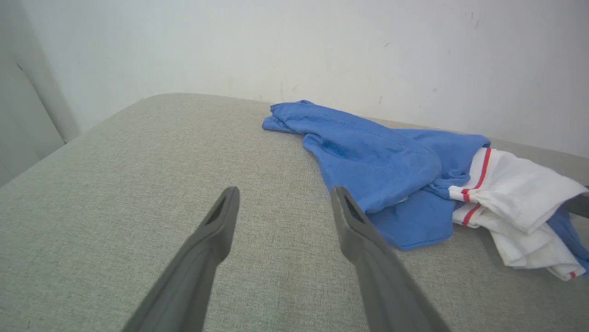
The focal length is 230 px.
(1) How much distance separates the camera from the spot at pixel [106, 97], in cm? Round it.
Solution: 72 cm
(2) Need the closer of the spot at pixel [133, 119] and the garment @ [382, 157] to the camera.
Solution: the garment @ [382, 157]
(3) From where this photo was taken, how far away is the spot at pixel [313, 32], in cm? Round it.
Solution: 54 cm
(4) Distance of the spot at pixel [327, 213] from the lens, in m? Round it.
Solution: 0.23 m
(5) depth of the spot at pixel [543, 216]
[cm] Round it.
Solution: 16 cm
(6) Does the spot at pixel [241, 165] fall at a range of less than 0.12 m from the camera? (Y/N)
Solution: N
